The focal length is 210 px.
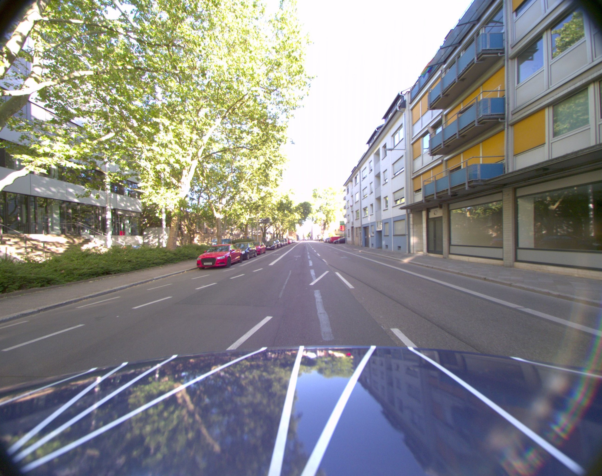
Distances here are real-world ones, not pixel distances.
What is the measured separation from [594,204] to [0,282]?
2720 cm

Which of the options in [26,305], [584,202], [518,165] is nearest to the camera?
[26,305]

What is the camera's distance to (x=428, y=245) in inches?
586

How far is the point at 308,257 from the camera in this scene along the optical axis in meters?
18.0

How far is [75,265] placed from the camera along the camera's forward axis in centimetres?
879

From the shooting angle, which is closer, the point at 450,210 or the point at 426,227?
the point at 450,210

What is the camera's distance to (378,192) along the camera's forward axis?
24.9 metres

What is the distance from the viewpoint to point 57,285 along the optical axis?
7.43 metres

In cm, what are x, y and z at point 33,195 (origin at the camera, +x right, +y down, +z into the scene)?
(-2132, -356, 1677)

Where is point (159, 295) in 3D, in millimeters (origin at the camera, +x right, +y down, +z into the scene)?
(-4739, 1822, 7011)

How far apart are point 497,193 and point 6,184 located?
1824 centimetres

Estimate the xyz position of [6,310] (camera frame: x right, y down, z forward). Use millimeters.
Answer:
(-7732, 1820, 5529)

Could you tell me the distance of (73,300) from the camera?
21.2 ft

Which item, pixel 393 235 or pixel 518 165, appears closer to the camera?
pixel 518 165

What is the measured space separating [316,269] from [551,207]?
48.0ft

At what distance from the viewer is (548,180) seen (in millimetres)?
7486

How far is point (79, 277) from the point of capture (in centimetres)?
818

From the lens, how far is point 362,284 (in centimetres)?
763

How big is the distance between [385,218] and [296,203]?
1173 inches

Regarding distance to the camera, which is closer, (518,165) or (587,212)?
(518,165)

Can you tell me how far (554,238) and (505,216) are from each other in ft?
24.3

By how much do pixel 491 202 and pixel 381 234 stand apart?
16.2 metres

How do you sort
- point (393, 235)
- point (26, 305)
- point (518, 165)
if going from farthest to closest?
point (393, 235)
point (518, 165)
point (26, 305)
